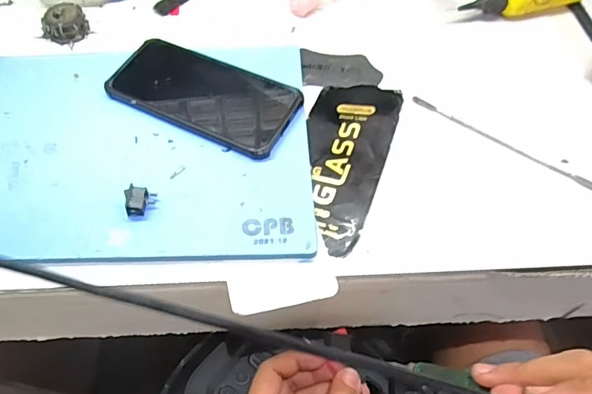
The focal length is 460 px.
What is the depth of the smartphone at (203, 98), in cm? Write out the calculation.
Opposite edges: (126, 59), (286, 129)
True span across the view: about 15.2 cm
Span in pixels = sqrt((286 - 126)^2 + (129 - 59)^2) = 175 px
Distance = focal length * true span / span in pixels = 460 * 15.2 / 175 = 40.0 cm
